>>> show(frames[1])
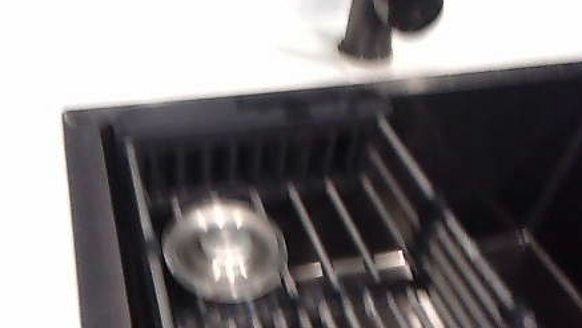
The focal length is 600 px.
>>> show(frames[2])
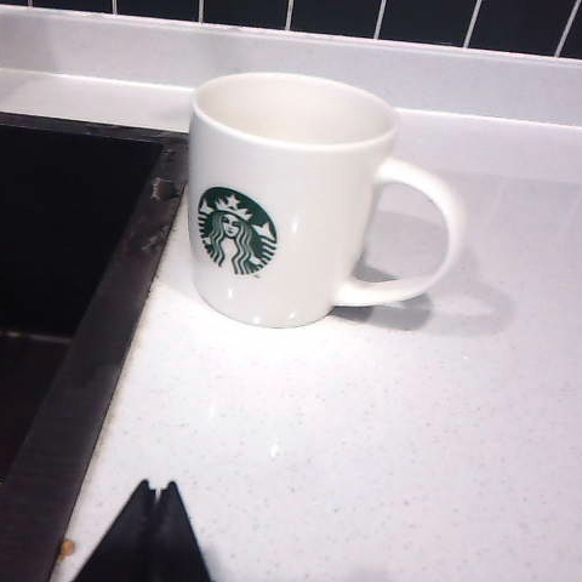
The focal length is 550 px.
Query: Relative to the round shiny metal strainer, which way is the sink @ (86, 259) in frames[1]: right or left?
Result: Left.
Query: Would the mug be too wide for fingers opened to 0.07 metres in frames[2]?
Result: Yes.
